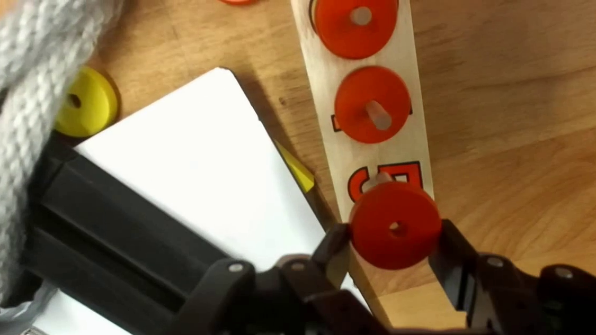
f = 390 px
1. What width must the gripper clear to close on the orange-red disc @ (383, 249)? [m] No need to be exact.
Something like 0.04 m.
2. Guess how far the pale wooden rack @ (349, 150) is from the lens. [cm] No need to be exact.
Somewhere near 21 cm.
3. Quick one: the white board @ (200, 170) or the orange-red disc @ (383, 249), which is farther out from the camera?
It's the white board.
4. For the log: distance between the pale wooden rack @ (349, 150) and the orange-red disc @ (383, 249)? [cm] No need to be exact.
About 7 cm apart.
